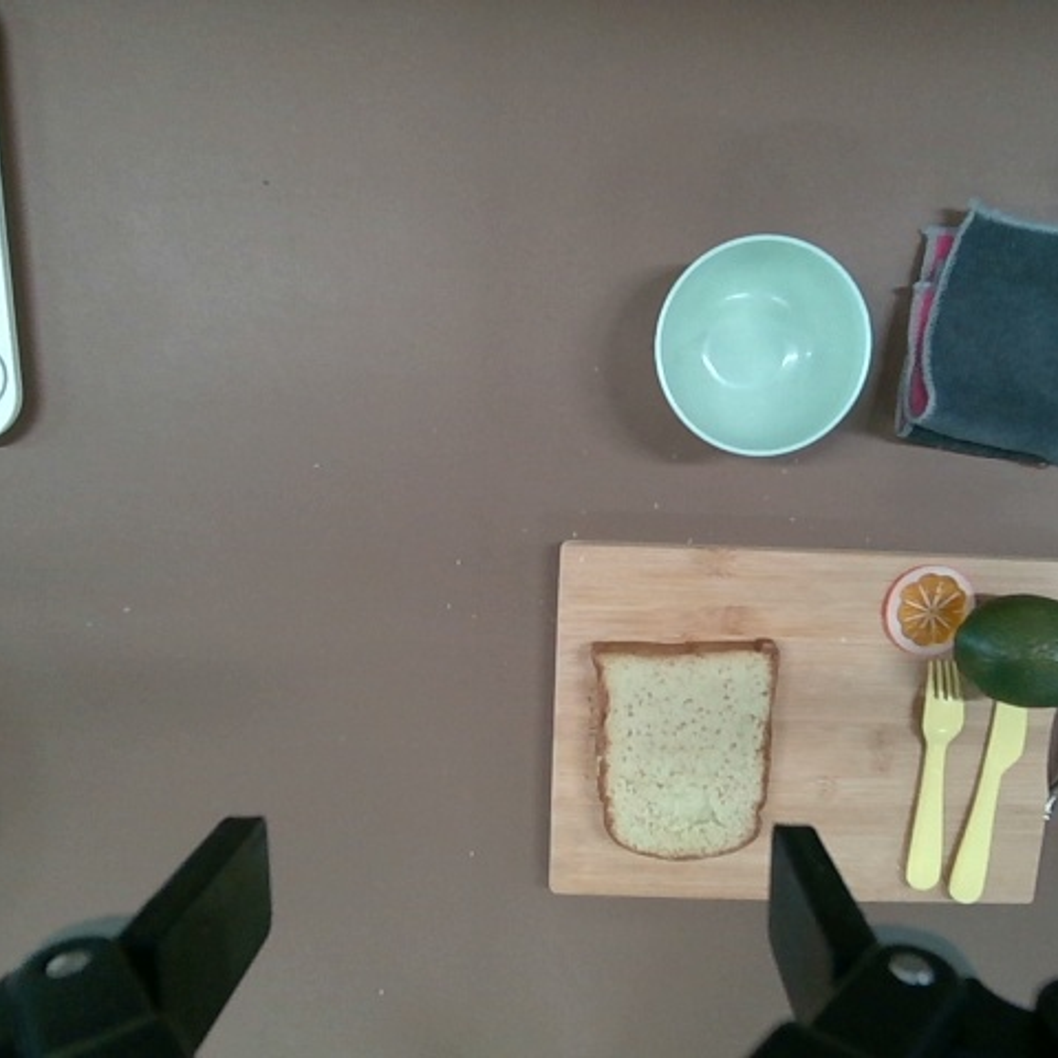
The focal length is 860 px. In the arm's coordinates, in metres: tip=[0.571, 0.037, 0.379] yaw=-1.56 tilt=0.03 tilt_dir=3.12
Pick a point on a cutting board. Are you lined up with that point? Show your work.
Cutting board: pixel (845, 772)
Going straight down, the gripper lands at: (560, 541)
Gap right in the image ≈ 0.183 m
Gap up in the image ≈ -0.154 m
Image right, in the arm's axes = (cos(yaw), sin(yaw)) = (cos(-1.56), sin(-1.56)) = (0.011, -1.000)
Image up, in the arm's axes = (-sin(yaw), cos(yaw)) = (1.000, 0.011)
Move = gap right × image right + gap up × image up = 0.183 × (0.011, -1.000) + (-0.154) × (1.000, 0.011) = (-0.152, -0.185) m
New position = tip + move = (0.571, 0.037) + (-0.152, -0.185) = (0.419, -0.148) m
Distance to move = √((-0.152)² + (-0.185)²) = 0.239 m
Lined up (within 0.02 m)? 0.239 ≥ 0.02, so no
